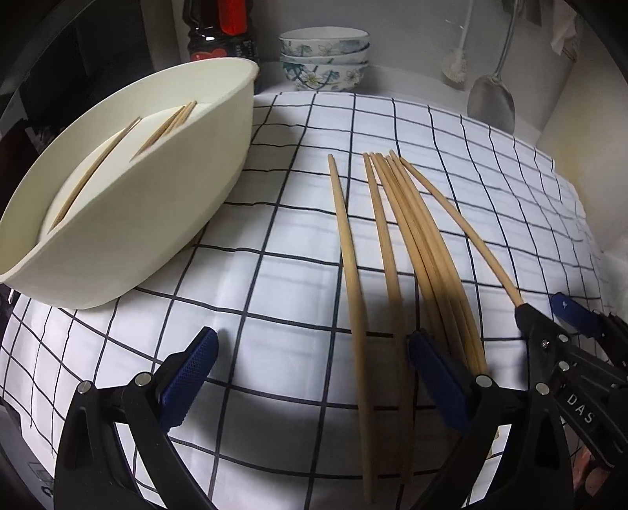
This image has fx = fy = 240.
The photo places the tray at pixel (165,204) at a depth of 3.7 in.
From the lens, the surface at (342,268) is about 5.5 in away.
The distance from the camera to the checked cloth at pixel (275,220) is 6.1 in.
The surface at (243,68) is at a depth of 6.0 in.
